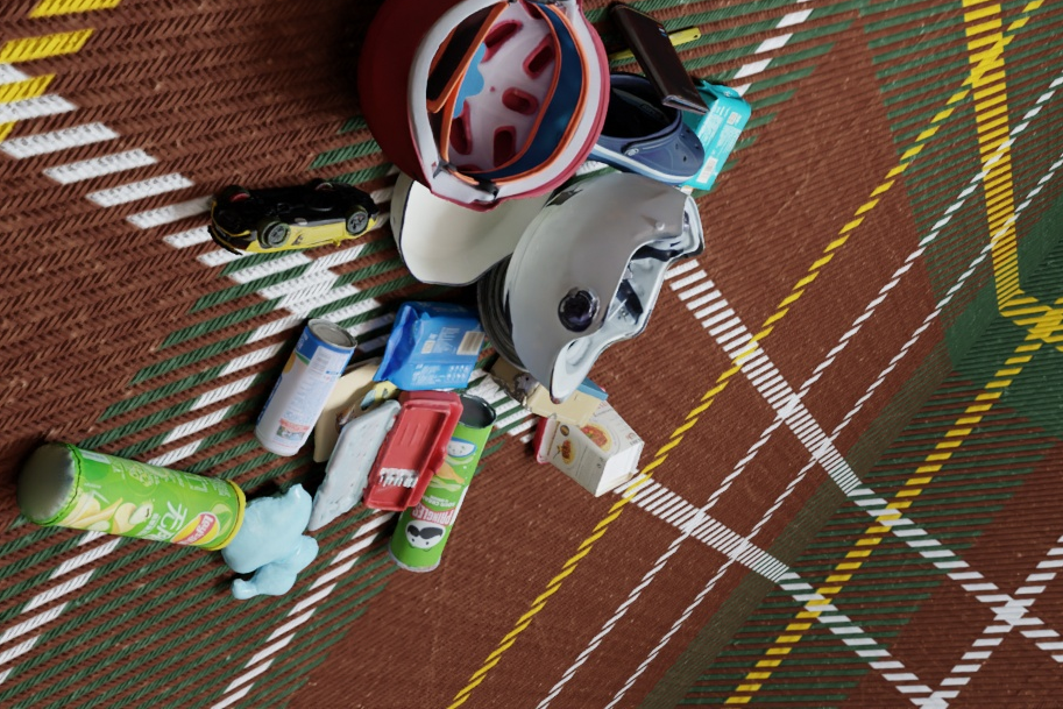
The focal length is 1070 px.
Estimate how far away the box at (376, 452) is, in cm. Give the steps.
Edge pixels: (310, 529), (458, 395)
Physical span across the view ≈ 22.7 cm
Span in the image = √((458 − 310)² + (529 − 395)²) = 200 px
Distance = focal length × physical span ÷ span in the image = 1070 × 22.7 ÷ 200 = 121.4 cm
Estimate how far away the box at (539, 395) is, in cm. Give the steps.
Edge pixels: (490, 373), (605, 402)
Physical span across the view ≈ 15.2 cm
Span in the image = √((605 − 490)² + (402 − 373)²) = 119 px
Distance = focal length × physical span ÷ span in the image = 1070 × 15.2 ÷ 119 = 136.7 cm
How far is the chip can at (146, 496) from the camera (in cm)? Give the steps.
Edge pixels: (20, 476), (241, 526)
Physical span across the view ≈ 20.8 cm
Span in the image = √((241 − 20)² + (526 − 476)²) = 227 px
Distance = focal length × physical span ÷ span in the image = 1070 × 20.8 ÷ 227 = 98.0 cm
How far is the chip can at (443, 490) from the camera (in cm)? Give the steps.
Edge pixels: (476, 396), (406, 570)
Physical span across the view ≈ 23.4 cm
Span in the image = √((476 − 406)² + (570 − 396)²) = 188 px
Distance = focal length × physical span ÷ span in the image = 1070 × 23.4 ÷ 188 = 133.2 cm
